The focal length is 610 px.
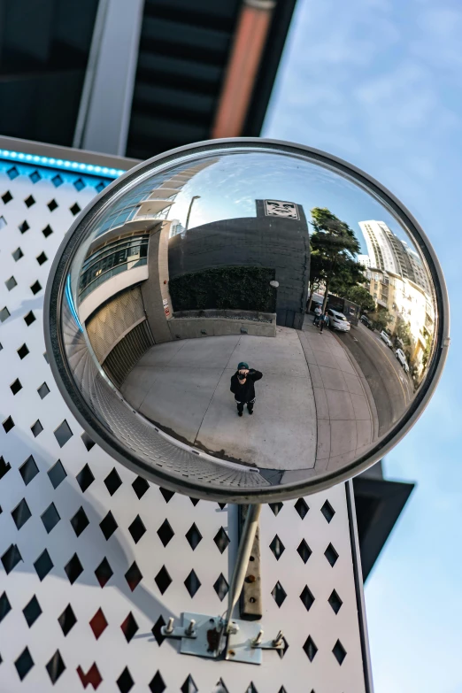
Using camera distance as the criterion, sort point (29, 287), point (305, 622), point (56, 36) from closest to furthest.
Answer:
point (305, 622)
point (29, 287)
point (56, 36)

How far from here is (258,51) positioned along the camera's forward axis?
345 inches

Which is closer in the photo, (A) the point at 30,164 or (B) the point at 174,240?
(B) the point at 174,240

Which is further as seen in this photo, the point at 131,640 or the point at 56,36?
the point at 56,36

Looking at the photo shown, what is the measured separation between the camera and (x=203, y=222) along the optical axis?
2092 millimetres

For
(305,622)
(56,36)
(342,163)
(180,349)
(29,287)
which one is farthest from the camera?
(56,36)

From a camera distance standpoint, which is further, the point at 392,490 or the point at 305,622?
the point at 392,490

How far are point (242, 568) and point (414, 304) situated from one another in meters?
1.33

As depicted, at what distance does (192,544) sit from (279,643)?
63cm

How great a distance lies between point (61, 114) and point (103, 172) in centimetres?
492

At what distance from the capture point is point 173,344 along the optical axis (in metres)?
2.03

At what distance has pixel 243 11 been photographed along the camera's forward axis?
8.62 m

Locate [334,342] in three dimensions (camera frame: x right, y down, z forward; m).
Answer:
(0.35, -0.01, 2.07)

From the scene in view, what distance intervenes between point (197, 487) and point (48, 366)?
1714mm

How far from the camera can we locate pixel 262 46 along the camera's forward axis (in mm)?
8641

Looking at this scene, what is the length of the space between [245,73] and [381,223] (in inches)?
306

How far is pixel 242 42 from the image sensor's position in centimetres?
895

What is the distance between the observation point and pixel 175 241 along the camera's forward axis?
2.08 metres

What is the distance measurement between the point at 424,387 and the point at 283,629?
4.83 feet

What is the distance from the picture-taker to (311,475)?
2154 mm

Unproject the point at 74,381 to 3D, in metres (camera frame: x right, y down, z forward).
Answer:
(-0.58, 0.13, 2.28)

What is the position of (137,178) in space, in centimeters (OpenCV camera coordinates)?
(-39, -69, 252)

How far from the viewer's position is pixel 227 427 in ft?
6.63
